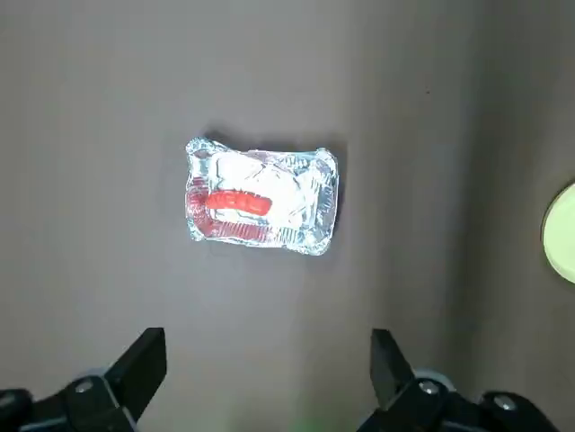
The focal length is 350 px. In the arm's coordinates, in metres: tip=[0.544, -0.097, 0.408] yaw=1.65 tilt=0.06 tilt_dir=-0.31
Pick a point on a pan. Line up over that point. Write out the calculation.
Pan: pixel (301, 202)
Where the gripper would land: (294, 206)
Offset right in the picture ~ 0.012 m
Offset up in the picture ~ 0.007 m
Picture right, in the arm's axes = (cos(yaw), sin(yaw)) = (cos(1.65), sin(1.65)) = (-0.079, 0.997)
Picture up, in the arm's axes = (-sin(yaw), cos(yaw)) = (-0.997, -0.079)
Move = offset right * picture right + offset up * picture up = 0.012 * (-0.079, 0.997) + 0.007 * (-0.997, -0.079) = (-0.008, 0.011) m
Goal = tip + move = (0.544, -0.097) + (-0.008, 0.011) = (0.536, -0.086) m
Length of the move = sqrt((-0.008)**2 + 0.011**2) = 0.014 m
Lined up before moving (within 0.02 m)? 0.014 < 0.02, so yes
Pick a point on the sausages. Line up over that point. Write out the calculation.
Sausages: pixel (238, 202)
Where the gripper would land: (294, 206)
Offset right in the picture ~ -0.087 m
Offset up in the picture ~ 0.007 m
Picture right, in the arm's axes = (cos(yaw), sin(yaw)) = (cos(1.65), sin(1.65)) = (-0.079, 0.997)
Picture up, in the arm's axes = (-sin(yaw), cos(yaw)) = (-0.997, -0.079)
Move = offset right * picture right + offset up * picture up = -0.087 * (-0.079, 0.997) + 0.007 * (-0.997, -0.079) = (0.000, -0.087) m
Goal = tip + move = (0.544, -0.097) + (0.000, -0.087) = (0.544, -0.184) m
Length of the move = sqrt(0.000**2 + (-0.087)**2) = 0.087 m
Lined up before moving (within 0.02 m)? 0.087 >= 0.02, so no
